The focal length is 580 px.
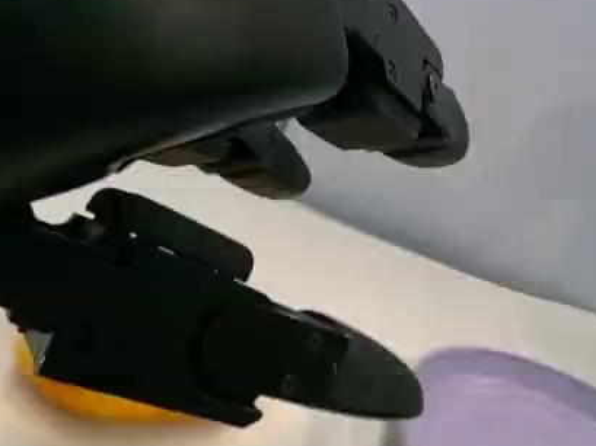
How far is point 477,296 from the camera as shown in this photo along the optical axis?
493 millimetres

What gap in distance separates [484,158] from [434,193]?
0.183 feet

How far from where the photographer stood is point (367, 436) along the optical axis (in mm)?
291

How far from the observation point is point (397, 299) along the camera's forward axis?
1.424 ft

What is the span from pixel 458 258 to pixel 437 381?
252mm

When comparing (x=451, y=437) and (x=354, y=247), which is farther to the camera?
(x=354, y=247)

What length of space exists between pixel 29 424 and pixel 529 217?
44.1cm

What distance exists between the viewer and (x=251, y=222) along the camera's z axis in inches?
18.76

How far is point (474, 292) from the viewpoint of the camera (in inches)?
19.58

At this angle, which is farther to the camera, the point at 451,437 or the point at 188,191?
the point at 188,191

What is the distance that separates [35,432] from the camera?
0.743 ft

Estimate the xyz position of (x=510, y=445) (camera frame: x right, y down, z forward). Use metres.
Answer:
(0.114, 0.120, 0.295)

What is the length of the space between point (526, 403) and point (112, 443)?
232 millimetres

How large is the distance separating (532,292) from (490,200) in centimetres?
10.4

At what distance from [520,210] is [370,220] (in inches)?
5.59

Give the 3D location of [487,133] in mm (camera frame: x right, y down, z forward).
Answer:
(170, -81, 505)

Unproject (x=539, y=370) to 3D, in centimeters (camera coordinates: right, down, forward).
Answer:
(14.7, 9.0, 33.4)

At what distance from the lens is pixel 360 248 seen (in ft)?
1.635

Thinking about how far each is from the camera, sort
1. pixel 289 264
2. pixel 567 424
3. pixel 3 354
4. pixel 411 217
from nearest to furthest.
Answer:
pixel 3 354
pixel 567 424
pixel 289 264
pixel 411 217

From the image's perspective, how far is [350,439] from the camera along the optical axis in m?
0.285

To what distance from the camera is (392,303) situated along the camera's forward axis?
1.395 feet

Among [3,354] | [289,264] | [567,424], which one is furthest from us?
[289,264]
